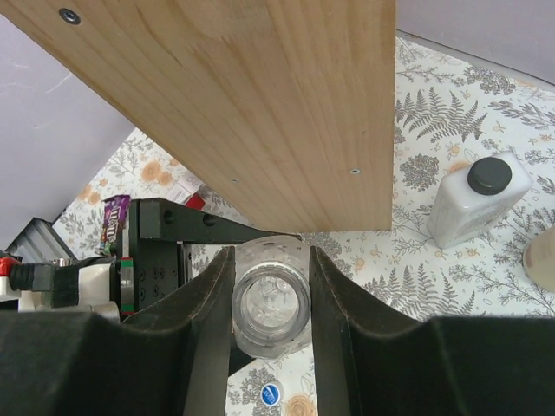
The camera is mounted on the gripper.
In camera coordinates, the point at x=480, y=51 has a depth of 56.3 centimeters.
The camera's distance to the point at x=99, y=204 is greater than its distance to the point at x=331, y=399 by 60.9 centimeters.
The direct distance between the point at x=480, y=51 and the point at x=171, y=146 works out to 54.8 centimeters.
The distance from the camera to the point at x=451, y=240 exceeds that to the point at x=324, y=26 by 26.0 centimeters.
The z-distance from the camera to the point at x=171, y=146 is 30.5 centimeters.
